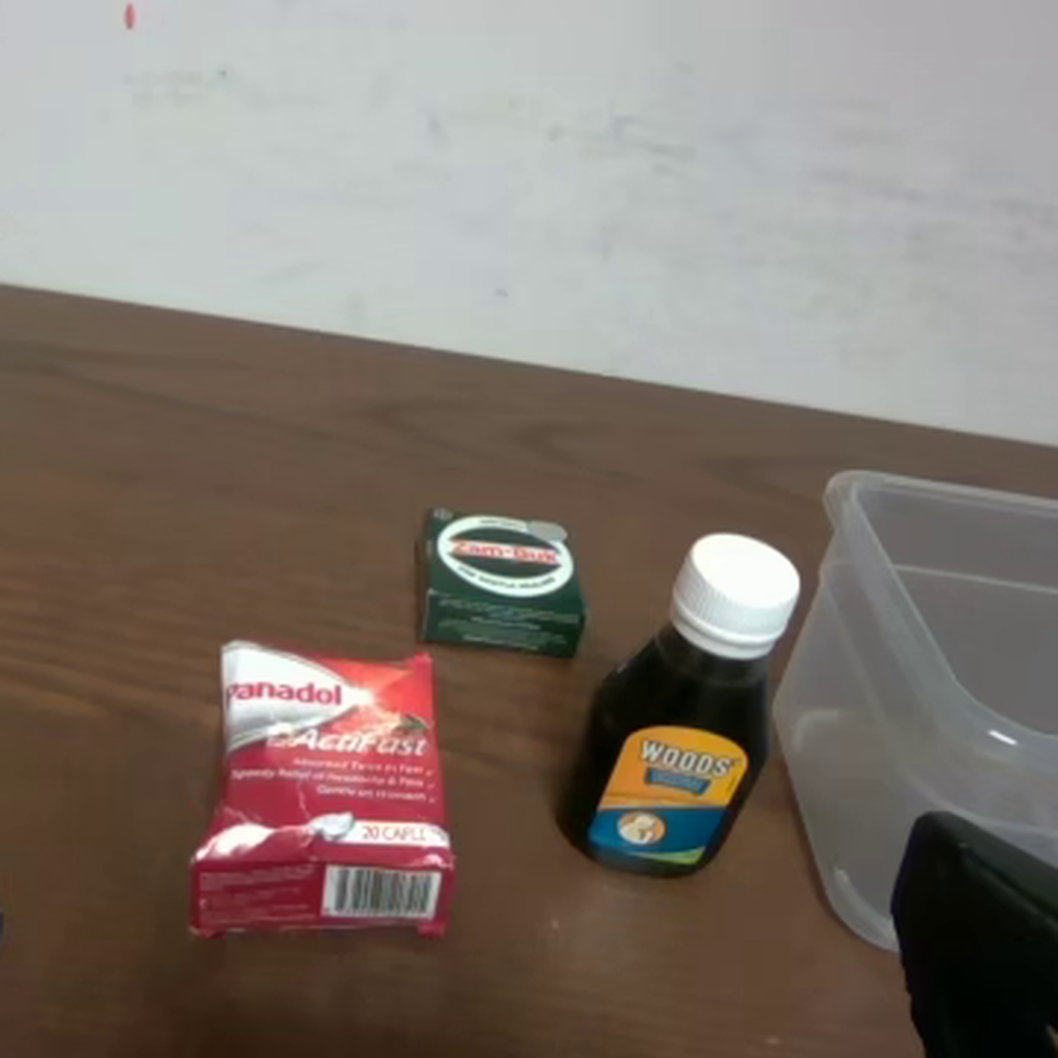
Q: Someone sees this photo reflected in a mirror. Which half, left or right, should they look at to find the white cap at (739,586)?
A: left
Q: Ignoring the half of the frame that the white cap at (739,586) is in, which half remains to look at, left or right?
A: left
